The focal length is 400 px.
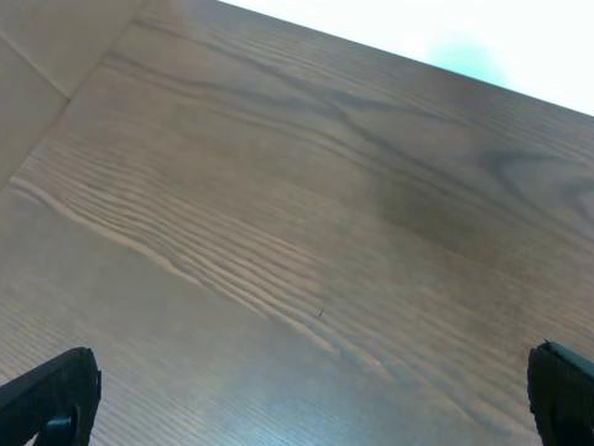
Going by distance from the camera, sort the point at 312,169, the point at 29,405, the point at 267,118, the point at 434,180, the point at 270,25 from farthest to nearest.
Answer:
the point at 270,25 > the point at 267,118 > the point at 312,169 > the point at 434,180 > the point at 29,405

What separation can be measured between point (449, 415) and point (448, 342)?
0.064 metres

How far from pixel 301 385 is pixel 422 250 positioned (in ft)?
0.591

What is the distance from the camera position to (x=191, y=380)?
0.403m

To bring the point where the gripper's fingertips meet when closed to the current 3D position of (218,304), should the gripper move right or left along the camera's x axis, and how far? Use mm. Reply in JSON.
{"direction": "left", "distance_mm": 87}

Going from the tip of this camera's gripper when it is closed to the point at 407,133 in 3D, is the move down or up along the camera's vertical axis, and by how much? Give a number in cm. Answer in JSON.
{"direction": "up", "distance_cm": 13.8}

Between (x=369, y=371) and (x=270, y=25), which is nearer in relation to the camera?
(x=369, y=371)

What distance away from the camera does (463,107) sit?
0.456 m

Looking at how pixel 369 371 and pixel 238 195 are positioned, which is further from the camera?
pixel 238 195

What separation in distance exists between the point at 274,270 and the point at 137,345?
0.518 feet

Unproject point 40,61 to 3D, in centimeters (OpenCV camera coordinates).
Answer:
(-30.4, -19.2, 49.8)

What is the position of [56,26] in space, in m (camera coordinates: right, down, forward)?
(-0.285, -0.233, 0.497)

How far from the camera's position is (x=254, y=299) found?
42.0 cm

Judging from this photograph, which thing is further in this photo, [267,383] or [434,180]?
[434,180]

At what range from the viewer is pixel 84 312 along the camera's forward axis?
0.446m

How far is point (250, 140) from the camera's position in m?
0.489

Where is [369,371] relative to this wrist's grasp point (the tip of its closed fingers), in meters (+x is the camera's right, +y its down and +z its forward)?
(0.063, 0.107, 0.283)

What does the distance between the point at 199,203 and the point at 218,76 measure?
0.589ft

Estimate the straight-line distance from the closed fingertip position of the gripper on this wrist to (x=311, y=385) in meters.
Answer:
0.311

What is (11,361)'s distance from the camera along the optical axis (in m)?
0.441

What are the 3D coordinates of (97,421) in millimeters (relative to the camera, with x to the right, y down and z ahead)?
(-43, 43, 89)

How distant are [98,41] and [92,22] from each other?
2.4 centimetres

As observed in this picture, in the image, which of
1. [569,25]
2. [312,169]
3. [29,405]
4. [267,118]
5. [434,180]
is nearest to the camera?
[29,405]

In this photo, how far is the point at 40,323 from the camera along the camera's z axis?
450 mm

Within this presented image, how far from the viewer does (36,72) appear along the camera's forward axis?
0.501 metres

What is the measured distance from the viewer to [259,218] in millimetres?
451

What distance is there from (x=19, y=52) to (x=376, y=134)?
414 millimetres
